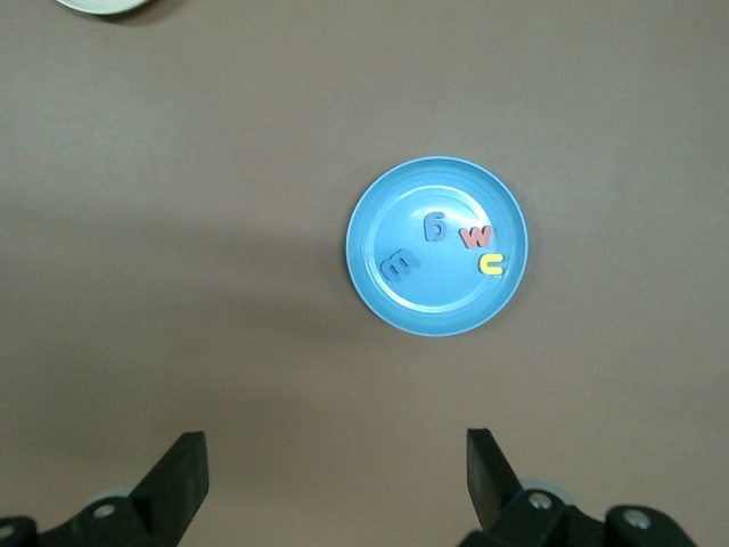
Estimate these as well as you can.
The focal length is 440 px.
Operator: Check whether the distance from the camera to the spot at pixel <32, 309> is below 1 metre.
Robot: yes
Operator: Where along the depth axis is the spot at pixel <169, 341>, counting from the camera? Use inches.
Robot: 21.6
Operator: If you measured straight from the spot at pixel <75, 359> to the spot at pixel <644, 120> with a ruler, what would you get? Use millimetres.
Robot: 732
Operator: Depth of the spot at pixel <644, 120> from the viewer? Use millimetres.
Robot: 468
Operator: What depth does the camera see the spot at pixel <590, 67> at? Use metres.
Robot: 0.466
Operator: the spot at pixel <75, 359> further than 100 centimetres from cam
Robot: no
